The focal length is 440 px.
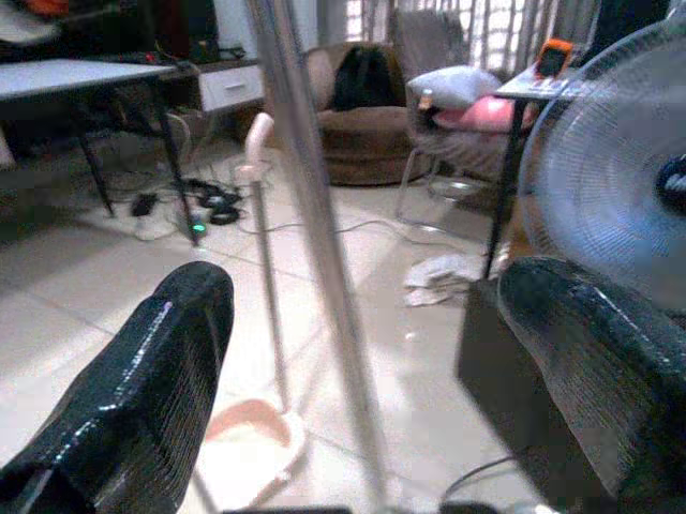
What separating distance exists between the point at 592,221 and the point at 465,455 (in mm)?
563

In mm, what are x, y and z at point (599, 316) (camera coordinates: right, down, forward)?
(43, 10, 72)

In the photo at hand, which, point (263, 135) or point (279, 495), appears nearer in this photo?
point (263, 135)

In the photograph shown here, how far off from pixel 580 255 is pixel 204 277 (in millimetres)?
775

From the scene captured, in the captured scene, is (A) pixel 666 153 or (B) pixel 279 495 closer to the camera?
(A) pixel 666 153

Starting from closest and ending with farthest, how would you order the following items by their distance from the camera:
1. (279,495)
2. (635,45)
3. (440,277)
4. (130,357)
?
(130,357) → (635,45) → (279,495) → (440,277)

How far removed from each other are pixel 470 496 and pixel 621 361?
0.963 m

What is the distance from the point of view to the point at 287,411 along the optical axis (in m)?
0.944

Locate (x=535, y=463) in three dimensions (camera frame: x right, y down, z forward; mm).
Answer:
(386, 422, 870)

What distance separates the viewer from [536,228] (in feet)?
2.544

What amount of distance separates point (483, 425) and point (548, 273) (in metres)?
1.048

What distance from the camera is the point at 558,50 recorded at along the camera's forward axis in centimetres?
104.8

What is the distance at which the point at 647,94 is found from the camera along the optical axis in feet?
2.179

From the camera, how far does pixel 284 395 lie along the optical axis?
92.4 centimetres

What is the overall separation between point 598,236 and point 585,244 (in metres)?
0.024

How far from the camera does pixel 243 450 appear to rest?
0.961 m

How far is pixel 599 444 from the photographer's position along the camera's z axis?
7.2cm

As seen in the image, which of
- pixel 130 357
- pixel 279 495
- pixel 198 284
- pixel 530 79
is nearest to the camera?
pixel 130 357

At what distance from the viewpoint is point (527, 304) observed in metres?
0.092

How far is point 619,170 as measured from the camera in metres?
0.701

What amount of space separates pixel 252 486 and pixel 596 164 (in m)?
0.890

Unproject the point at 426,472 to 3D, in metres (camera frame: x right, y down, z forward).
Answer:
(0.175, 0.464, 0.915)
